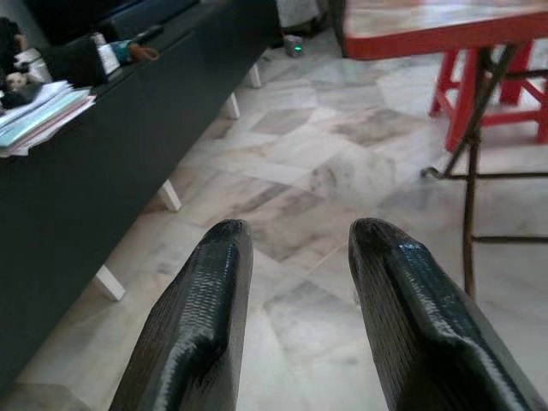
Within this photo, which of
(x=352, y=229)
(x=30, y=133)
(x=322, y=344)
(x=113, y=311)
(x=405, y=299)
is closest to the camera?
(x=405, y=299)

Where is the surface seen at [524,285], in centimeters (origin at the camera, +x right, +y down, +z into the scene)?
(60.8, 20.5, 84.7)

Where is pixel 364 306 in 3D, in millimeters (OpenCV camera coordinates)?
(23, 27, 90)

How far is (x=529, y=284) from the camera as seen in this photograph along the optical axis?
0.845m

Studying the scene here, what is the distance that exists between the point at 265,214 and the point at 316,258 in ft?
0.903

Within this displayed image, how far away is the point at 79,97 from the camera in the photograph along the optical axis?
74.9 cm

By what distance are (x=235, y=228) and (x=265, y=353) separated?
85.0cm

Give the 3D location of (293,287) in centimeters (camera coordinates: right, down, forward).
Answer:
(4.7, 23.7, 97.1)

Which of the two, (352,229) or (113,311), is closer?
(352,229)

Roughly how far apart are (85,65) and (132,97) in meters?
0.127

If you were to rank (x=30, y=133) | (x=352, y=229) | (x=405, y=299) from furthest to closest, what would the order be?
(x=30, y=133)
(x=352, y=229)
(x=405, y=299)

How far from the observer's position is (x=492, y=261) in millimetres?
903

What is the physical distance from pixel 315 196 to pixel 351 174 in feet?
0.554

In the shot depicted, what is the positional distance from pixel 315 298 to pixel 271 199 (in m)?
0.452

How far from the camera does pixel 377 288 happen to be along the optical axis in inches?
3.02

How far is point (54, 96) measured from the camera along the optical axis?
736 mm

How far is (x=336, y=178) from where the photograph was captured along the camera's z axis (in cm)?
128.3

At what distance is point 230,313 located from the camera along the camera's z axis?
61 millimetres

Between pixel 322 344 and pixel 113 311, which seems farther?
pixel 113 311

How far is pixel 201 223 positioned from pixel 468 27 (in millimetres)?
1100

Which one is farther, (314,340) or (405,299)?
(314,340)

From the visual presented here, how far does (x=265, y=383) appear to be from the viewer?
803 mm

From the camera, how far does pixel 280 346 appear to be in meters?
0.856
